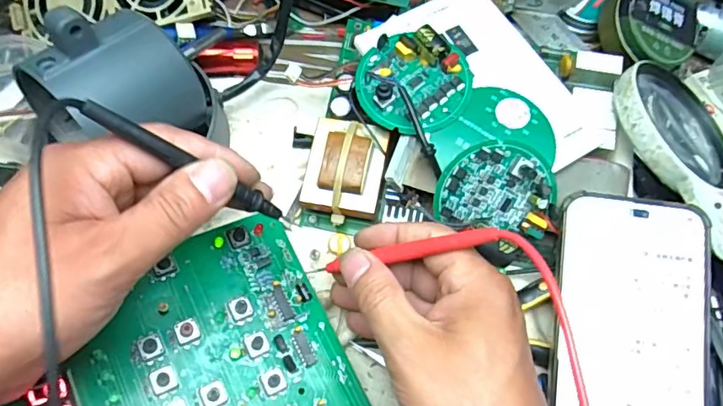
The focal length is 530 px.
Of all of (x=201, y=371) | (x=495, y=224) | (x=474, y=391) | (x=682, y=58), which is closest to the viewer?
(x=474, y=391)

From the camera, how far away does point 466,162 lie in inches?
11.93

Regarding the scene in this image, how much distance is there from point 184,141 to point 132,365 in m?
0.12

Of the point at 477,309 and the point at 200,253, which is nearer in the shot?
the point at 477,309

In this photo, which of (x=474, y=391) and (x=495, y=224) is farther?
(x=495, y=224)

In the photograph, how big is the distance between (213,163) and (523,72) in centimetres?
21.4

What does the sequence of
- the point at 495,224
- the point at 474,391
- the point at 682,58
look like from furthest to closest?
1. the point at 682,58
2. the point at 495,224
3. the point at 474,391

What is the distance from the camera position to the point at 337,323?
0.33 meters

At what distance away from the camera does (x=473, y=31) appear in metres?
0.35

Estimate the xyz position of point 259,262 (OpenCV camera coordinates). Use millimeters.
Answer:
(-59, 34, 310)

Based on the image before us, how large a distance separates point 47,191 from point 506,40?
0.28 metres

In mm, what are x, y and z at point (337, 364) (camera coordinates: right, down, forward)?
(-13, 90, 296)

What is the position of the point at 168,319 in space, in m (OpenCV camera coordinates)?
(-0.102, 0.061, 0.280)

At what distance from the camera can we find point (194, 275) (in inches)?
11.65

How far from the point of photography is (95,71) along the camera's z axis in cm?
28.7

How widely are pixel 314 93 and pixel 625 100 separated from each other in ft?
0.66

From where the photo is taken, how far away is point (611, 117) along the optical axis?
1.087 feet

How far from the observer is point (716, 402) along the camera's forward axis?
0.30 metres

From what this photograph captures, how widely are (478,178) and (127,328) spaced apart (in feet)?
0.67

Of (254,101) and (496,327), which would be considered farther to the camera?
(254,101)

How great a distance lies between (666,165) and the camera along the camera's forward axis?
0.31 m

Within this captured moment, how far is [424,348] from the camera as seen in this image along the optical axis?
0.24 metres

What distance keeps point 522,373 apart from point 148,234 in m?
0.17
